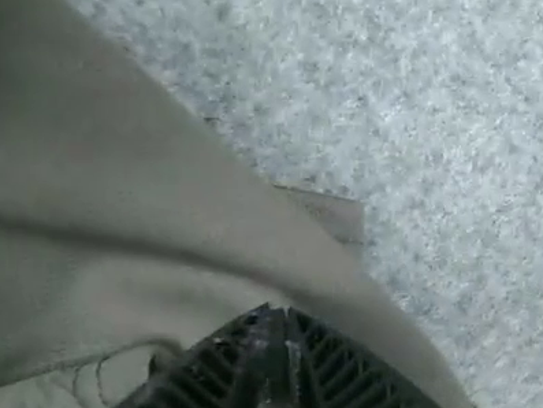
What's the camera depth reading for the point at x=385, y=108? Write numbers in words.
One hundred sixty-five millimetres.
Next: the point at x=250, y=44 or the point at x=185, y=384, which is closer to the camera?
The point at x=185, y=384.
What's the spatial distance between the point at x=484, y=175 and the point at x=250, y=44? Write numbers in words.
Seventy-four millimetres.
